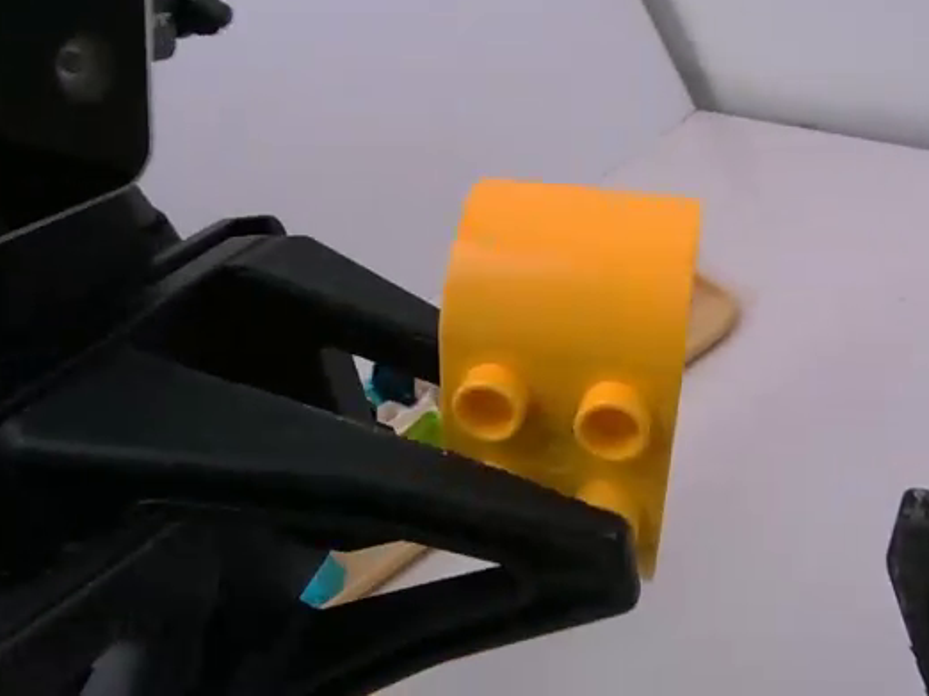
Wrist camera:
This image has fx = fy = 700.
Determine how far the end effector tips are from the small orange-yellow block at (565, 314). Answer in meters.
I estimate 0.031 m.
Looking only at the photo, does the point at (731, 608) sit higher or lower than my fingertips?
In the photo, the point at (731, 608) appears lower than the fingertips.
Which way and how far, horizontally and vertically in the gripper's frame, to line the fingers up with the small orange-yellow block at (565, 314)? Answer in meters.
Go 0.002 m to the right and 0.031 m up.
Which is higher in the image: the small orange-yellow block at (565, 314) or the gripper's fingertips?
In the image, the small orange-yellow block at (565, 314) appears higher than the gripper's fingertips.
